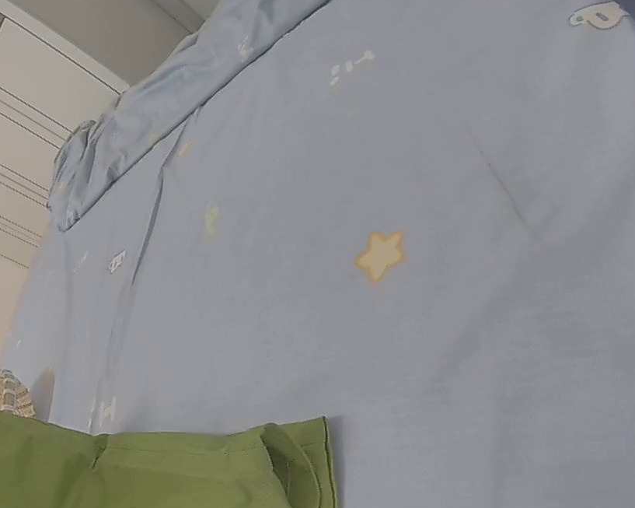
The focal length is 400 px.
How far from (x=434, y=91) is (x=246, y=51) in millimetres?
410

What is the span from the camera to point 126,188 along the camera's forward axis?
0.722 m

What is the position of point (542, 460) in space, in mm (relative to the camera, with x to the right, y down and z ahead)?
(90, 76, 129)

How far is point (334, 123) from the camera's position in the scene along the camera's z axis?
35.7 centimetres

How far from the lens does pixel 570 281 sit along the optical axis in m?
0.164

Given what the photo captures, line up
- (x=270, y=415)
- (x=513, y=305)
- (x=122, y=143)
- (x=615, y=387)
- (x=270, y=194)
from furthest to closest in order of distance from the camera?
(x=122, y=143), (x=270, y=194), (x=270, y=415), (x=513, y=305), (x=615, y=387)

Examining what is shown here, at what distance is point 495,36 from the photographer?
0.290 metres

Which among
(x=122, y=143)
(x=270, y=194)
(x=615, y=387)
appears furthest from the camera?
(x=122, y=143)

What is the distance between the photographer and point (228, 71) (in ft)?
2.080

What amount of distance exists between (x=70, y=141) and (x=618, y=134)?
130.5 centimetres

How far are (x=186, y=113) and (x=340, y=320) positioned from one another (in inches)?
23.04

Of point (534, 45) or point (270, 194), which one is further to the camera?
point (270, 194)

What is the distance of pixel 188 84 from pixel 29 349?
61.9 cm

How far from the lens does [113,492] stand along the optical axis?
0.268 m

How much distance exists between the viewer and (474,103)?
0.264m

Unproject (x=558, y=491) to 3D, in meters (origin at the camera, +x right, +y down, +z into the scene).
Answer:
(0.094, 0.084, 0.119)

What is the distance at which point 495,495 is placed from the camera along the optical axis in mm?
132

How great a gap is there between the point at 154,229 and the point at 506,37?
0.437 meters

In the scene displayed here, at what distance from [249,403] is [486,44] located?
0.315 metres

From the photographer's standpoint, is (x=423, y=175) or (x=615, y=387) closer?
(x=615, y=387)

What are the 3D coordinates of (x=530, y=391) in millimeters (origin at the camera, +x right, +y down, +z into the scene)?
(90, 53, 148)

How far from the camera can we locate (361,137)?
12.64 inches

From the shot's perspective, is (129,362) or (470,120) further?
(129,362)
